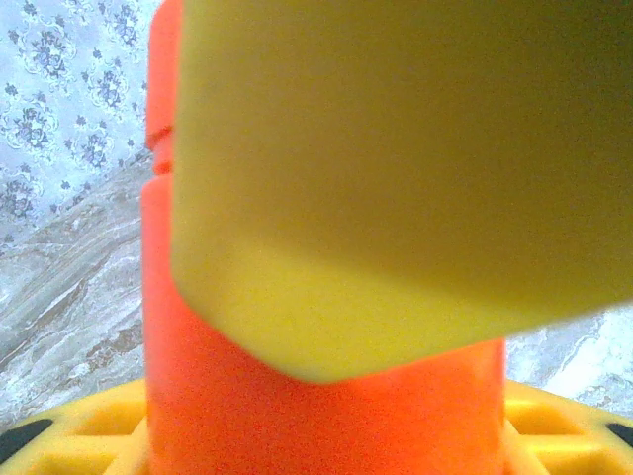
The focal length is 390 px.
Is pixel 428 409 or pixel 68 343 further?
pixel 68 343

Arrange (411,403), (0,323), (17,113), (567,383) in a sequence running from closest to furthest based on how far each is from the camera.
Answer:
(411,403), (567,383), (0,323), (17,113)

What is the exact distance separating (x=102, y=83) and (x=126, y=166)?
12.3 centimetres

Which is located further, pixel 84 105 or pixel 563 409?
pixel 84 105

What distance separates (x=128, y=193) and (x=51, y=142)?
0.10 meters

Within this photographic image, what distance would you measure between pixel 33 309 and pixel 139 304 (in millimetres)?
107

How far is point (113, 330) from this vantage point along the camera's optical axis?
380 mm

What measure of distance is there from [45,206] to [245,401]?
56.8cm

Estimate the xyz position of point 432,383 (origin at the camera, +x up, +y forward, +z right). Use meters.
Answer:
(-0.017, 0.046, 0.013)

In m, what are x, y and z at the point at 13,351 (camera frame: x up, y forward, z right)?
(-0.107, 0.360, -0.289)

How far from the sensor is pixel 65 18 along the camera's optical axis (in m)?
0.45

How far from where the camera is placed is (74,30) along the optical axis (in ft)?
1.51

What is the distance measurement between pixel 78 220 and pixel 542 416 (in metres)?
0.55

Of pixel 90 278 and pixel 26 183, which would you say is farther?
pixel 26 183

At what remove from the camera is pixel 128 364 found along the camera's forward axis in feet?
1.17

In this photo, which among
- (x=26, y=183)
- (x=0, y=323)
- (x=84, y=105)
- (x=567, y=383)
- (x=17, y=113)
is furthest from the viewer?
(x=84, y=105)

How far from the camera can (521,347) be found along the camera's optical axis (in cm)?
37.8

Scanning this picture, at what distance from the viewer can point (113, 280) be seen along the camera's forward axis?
0.42 metres

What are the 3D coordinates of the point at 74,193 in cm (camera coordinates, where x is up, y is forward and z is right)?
(6.1, 52.5, -33.7)

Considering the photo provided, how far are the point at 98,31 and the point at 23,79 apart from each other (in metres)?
0.12

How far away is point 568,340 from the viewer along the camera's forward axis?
38.5cm

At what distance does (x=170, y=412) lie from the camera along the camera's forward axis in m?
0.05

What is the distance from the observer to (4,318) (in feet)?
1.26
